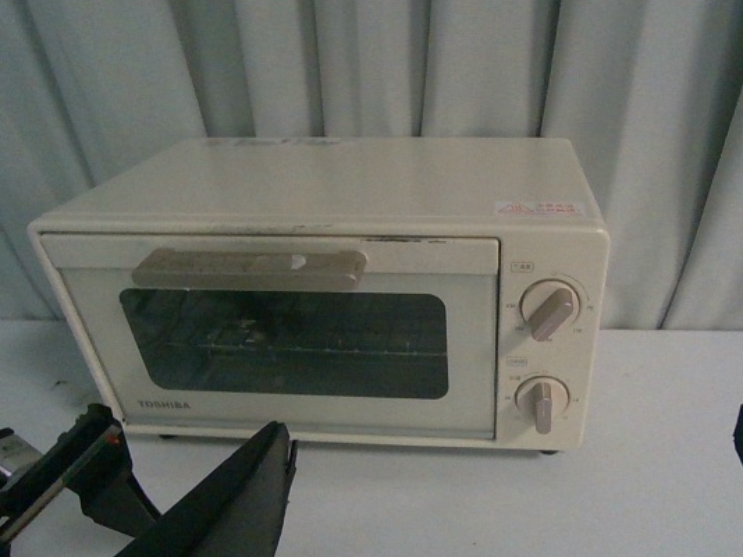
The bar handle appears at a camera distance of 31.7 cm.
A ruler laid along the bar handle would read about 13.4 cm.
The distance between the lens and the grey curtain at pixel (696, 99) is 46.8 cm.
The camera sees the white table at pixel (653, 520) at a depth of 39.3 cm.
